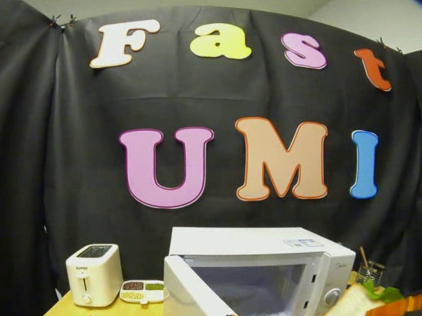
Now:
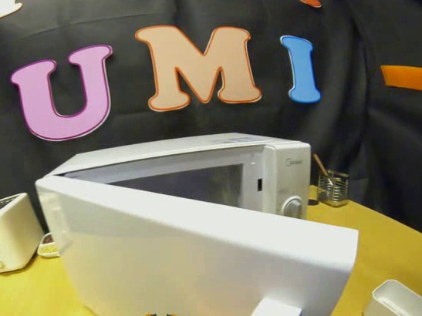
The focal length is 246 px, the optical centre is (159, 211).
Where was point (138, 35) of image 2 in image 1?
[237, 124]
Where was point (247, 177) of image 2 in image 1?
[306, 273]
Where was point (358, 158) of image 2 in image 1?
[399, 246]
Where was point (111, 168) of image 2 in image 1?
[214, 257]
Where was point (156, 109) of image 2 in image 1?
[242, 198]
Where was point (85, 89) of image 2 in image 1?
[185, 167]
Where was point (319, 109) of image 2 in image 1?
[374, 202]
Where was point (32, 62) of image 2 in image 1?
[141, 128]
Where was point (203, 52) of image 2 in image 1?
[287, 148]
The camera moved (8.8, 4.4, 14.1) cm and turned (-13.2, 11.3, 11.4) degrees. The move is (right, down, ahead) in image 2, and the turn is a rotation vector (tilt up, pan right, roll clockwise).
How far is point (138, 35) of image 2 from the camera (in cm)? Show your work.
Match in image 1: (237, 124)
Lens distortion: too large to triangulate
Depth ≈ 50.6 cm
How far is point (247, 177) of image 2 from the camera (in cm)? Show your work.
Match in image 1: (306, 273)
Lens distortion: too large to triangulate
Depth ≈ 36.0 cm
